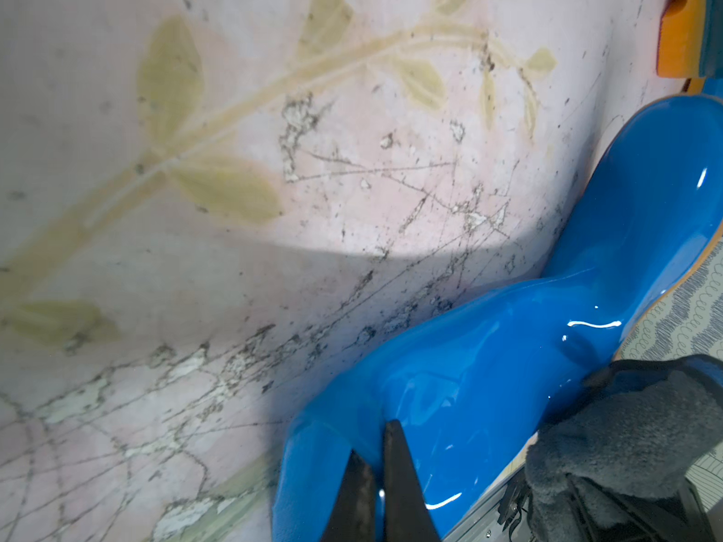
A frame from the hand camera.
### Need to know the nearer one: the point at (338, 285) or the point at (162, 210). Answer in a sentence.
The point at (162, 210) is in front.

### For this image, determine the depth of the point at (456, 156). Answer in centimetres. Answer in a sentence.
The depth is 13.8 cm.

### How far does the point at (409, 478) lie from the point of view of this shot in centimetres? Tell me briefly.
7.2 cm from the camera.

